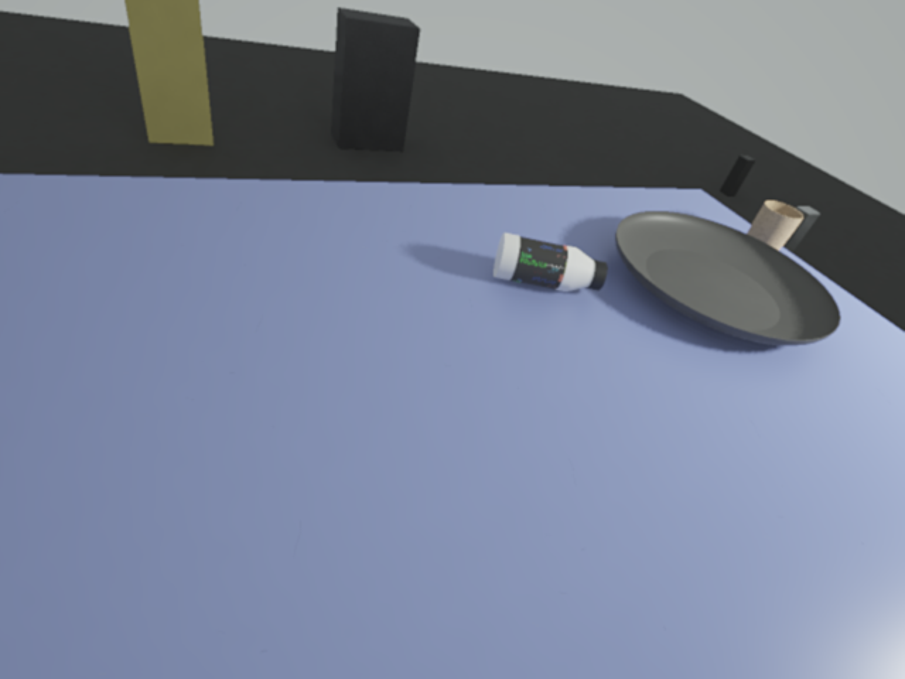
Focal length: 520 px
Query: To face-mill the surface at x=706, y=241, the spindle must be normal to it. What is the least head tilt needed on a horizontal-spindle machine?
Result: 68°
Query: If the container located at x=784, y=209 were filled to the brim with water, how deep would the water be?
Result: 2 inches
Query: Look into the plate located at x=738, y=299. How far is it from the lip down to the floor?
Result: 1 inch
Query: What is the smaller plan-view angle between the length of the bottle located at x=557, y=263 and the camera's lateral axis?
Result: 3°
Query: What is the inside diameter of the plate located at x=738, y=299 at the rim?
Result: 10 inches
